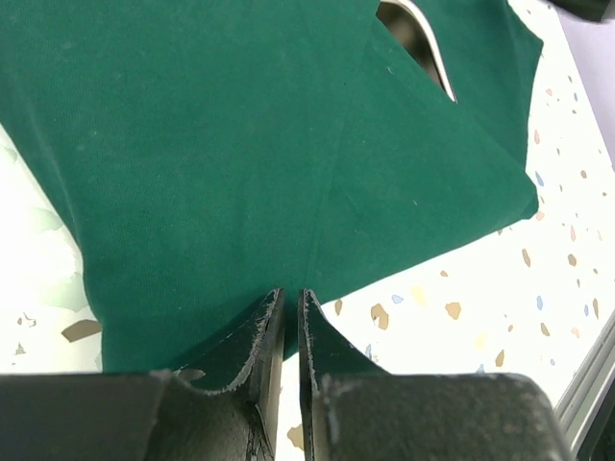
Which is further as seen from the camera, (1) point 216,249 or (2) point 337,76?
(2) point 337,76

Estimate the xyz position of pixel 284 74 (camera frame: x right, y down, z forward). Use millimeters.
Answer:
(-14, -78, 182)

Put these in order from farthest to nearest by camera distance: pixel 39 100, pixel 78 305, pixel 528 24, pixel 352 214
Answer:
pixel 528 24 > pixel 352 214 > pixel 78 305 > pixel 39 100

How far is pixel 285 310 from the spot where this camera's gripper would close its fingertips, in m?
0.018

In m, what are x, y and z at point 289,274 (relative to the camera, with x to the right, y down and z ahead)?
(-0.011, 0.018, 0.169)

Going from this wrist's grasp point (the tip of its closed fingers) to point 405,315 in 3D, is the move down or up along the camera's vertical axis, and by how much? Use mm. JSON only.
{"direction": "down", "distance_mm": 33}

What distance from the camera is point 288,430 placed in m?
0.199

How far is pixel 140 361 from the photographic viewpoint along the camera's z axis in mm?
136

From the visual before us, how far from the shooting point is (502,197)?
0.263 metres

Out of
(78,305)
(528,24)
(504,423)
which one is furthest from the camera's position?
(528,24)

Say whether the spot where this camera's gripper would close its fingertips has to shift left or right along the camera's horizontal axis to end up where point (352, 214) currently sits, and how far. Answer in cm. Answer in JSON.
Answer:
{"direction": "right", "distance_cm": 2.8}

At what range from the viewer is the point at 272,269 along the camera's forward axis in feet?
0.539

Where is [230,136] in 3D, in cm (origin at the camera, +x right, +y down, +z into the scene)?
(-3.6, -4.2, 16.2)

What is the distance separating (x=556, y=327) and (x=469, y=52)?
0.287m

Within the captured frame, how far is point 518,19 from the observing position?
1.412 ft

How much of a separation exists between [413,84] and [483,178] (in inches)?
3.08

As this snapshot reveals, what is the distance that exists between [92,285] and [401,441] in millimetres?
135

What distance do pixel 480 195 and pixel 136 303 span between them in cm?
21.5

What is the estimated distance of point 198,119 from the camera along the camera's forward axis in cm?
15.6

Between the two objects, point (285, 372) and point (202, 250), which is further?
point (285, 372)

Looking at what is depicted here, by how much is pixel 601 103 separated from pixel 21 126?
681 mm

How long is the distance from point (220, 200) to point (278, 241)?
31mm

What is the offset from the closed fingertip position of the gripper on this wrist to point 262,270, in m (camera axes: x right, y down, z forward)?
(-0.014, -0.009, 0.014)

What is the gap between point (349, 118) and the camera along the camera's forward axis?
0.203 metres

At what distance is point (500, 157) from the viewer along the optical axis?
0.858 feet

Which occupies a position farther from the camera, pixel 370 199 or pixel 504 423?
pixel 370 199

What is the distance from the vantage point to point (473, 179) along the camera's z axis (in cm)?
24.5
